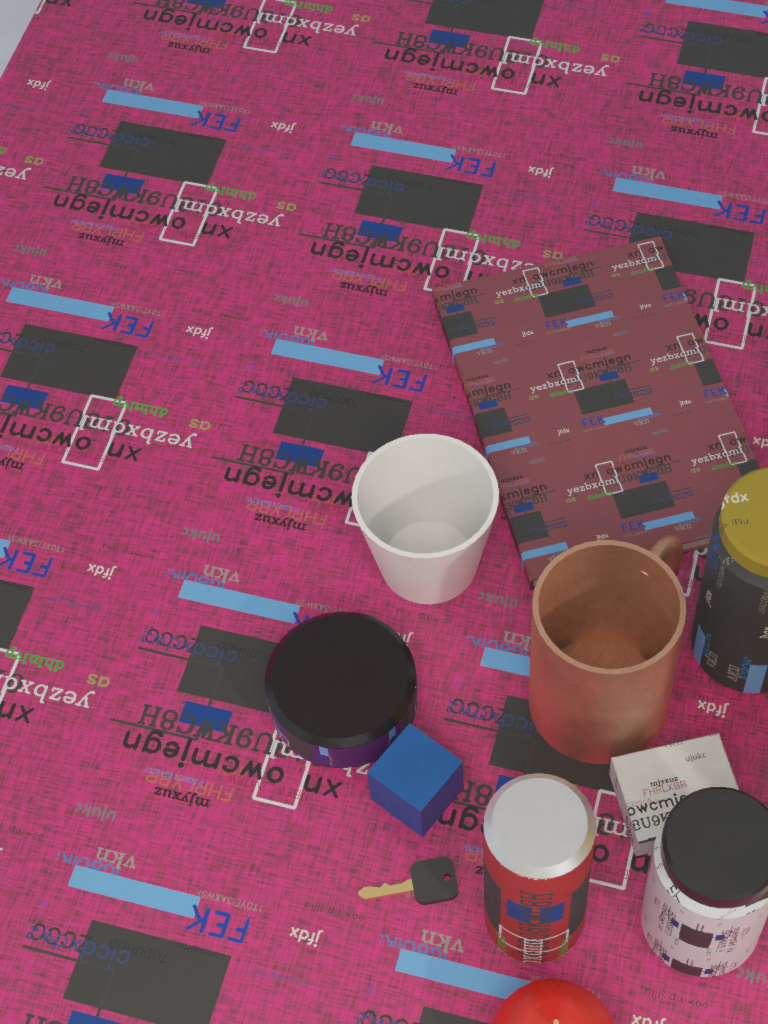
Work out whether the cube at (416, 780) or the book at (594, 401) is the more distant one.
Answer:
book
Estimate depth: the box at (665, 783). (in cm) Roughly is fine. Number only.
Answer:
99
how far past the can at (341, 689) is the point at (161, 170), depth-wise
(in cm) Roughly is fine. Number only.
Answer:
26
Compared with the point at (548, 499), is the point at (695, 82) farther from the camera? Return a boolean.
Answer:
true
